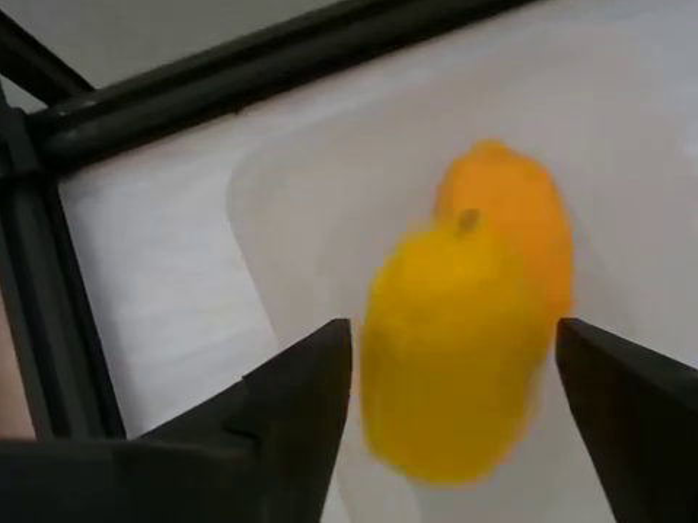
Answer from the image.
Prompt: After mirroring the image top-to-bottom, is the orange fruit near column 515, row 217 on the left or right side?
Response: right

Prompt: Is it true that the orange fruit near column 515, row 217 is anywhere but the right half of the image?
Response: no

